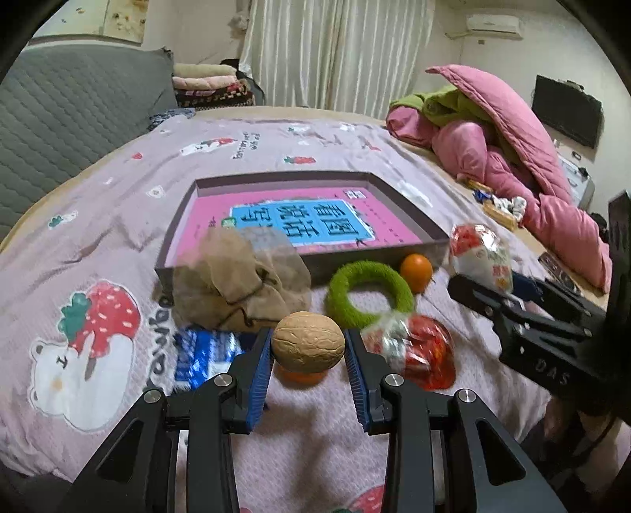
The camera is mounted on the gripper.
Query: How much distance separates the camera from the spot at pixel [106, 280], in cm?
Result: 18.9 centimetres.
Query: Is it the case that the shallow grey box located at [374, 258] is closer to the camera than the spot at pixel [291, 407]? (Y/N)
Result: N
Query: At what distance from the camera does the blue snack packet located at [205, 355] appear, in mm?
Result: It's 140 millimetres away.
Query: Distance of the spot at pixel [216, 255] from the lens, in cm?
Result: 14.9 centimetres, roughly.
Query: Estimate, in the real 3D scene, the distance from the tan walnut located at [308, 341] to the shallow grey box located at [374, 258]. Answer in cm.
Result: It's about 14.4 centimetres.
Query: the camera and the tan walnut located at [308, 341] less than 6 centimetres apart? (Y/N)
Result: N
